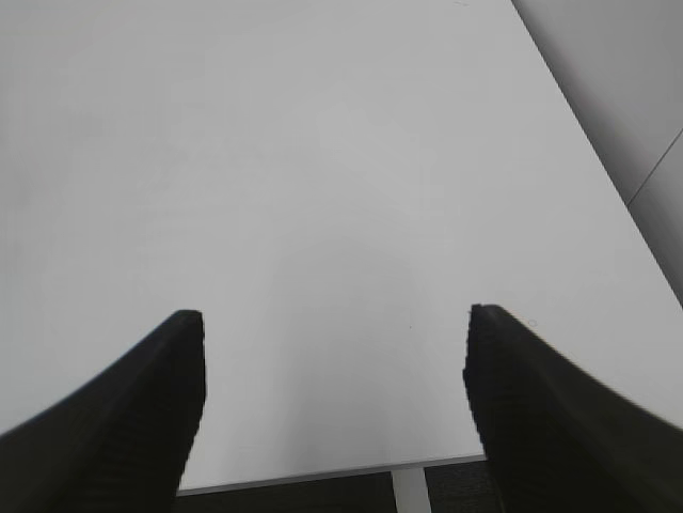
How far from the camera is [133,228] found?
0.411m

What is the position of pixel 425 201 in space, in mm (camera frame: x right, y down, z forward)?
(68, -30, 438)

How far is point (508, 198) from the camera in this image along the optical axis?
1.454 feet

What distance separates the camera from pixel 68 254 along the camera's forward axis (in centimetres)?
39.4

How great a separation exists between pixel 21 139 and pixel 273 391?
1.061 ft

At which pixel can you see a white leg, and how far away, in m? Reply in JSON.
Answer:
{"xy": [408, 492], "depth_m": 0.327}

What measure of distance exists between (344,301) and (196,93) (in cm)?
26.5

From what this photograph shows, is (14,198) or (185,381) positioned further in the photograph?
(14,198)

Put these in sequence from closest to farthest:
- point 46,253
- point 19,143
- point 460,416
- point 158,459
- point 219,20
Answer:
point 158,459, point 460,416, point 46,253, point 19,143, point 219,20

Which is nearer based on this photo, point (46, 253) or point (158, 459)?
point (158, 459)

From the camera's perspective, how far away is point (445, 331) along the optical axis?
0.369 metres

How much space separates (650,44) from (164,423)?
498 millimetres

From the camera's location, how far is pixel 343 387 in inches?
13.48

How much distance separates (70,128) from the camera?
0.471 metres

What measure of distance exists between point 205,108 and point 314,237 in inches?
7.15

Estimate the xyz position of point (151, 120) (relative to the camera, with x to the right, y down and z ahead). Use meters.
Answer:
(-0.176, -0.107, 0.482)

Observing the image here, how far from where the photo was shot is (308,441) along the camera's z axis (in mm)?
322

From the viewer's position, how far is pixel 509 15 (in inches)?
23.85
